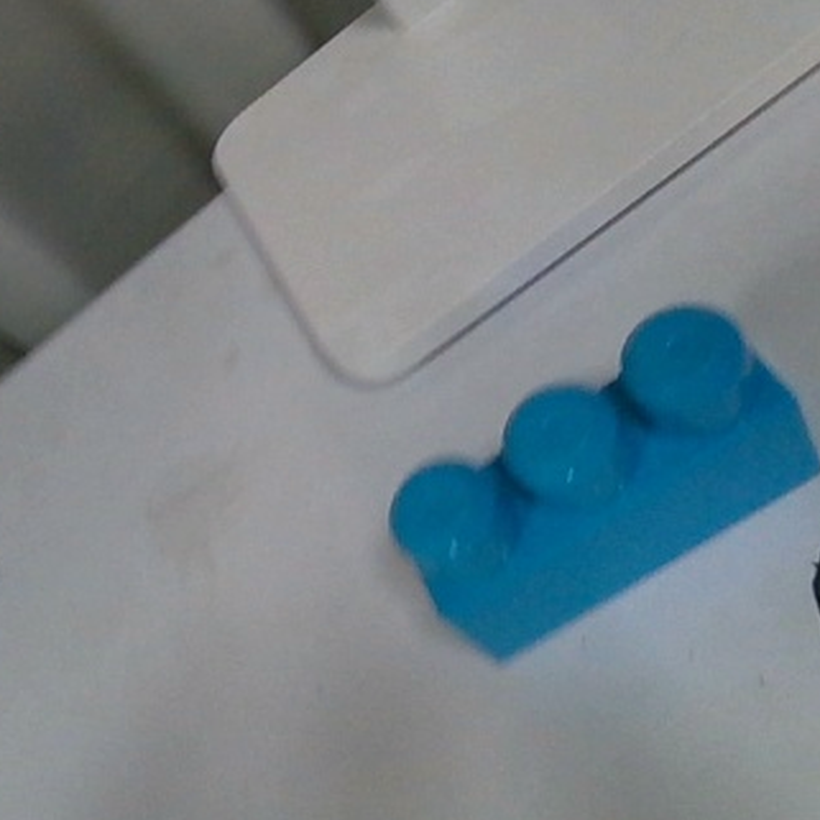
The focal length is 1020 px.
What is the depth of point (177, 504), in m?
0.37
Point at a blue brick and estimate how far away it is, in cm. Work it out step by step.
Position in the image: (609, 481)
Opposite edges: (425, 582), (770, 373)
Size in pixels = sqrt((770 - 425)^2 + (582 - 373)^2) = 403 px
Physical size ≈ 9.5 cm
Depth = focal length * physical size / size in pixels = 1020 * 9.5 / 403 = 24.0 cm
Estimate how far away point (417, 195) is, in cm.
35.8
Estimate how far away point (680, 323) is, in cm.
23.3
